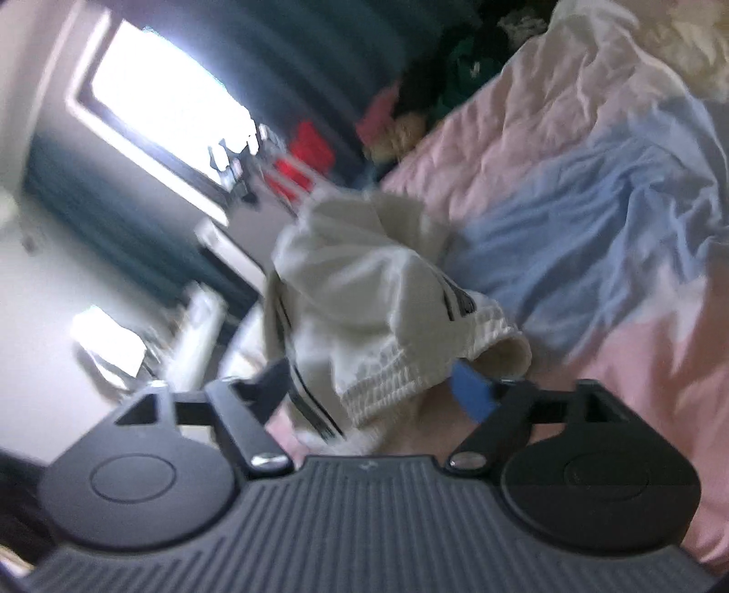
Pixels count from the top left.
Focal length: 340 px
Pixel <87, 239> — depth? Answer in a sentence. Pixel <87, 239> is at a depth of 1.888 meters.
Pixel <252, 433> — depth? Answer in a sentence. Pixel <252, 433> is at a depth of 0.067 meters.
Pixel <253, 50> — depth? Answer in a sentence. Pixel <253, 50> is at a depth of 1.306 meters.
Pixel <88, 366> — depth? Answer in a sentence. Pixel <88, 366> is at a depth of 1.469 meters.
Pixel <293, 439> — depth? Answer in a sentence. Pixel <293, 439> is at a depth of 0.430 meters.
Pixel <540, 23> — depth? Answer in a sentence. Pixel <540, 23> is at a depth of 0.862 meters.
